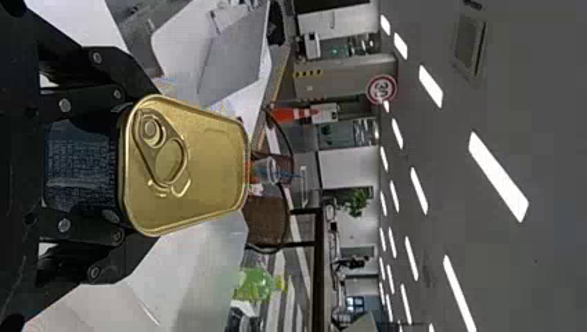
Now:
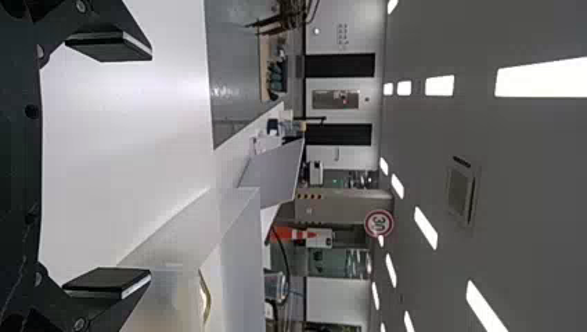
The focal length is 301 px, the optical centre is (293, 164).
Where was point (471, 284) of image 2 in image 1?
[474, 135]
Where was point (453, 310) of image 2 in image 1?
[456, 161]
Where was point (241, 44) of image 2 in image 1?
out of view
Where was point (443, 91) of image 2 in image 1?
out of view
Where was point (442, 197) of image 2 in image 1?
[448, 49]
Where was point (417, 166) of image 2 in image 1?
[421, 18]
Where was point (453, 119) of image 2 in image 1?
out of view
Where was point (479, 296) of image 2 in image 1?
[481, 145]
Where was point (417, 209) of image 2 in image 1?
[421, 68]
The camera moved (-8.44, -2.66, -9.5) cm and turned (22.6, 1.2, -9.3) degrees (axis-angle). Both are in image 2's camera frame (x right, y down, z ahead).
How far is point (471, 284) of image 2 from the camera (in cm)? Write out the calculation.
Match in image 1: (474, 135)
Lens distortion: small
Corrected for the turn = (474, 135) rotated by (-22.6, -1.2, 9.3) degrees = (469, 287)
Shift in y = 287 - 284 = 3 px, too small to triangulate
Depth ~ 358.3 cm
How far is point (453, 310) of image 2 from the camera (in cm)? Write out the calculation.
Match in image 1: (456, 161)
Lens distortion: small
Corrected for the turn = (456, 161) rotated by (-22.6, -1.2, 9.3) degrees = (451, 314)
Shift in y = 314 - 310 = 4 px, too small to triangulate
Depth ~ 411.5 cm
